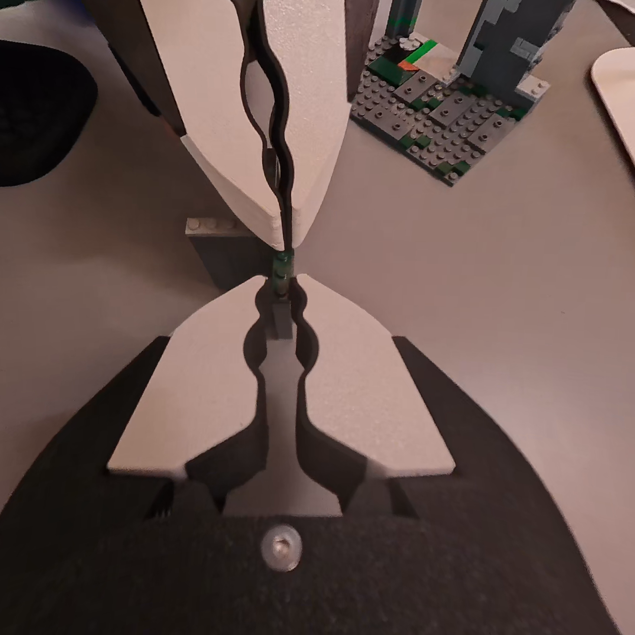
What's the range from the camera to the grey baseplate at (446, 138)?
24.8 centimetres or so.
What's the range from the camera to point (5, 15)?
28.1 centimetres or so.
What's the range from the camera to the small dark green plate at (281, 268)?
14.6 centimetres or so.
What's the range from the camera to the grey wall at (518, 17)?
21.8 centimetres or so.
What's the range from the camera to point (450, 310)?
21.4 centimetres or so.
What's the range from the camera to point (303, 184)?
12.6 centimetres or so.
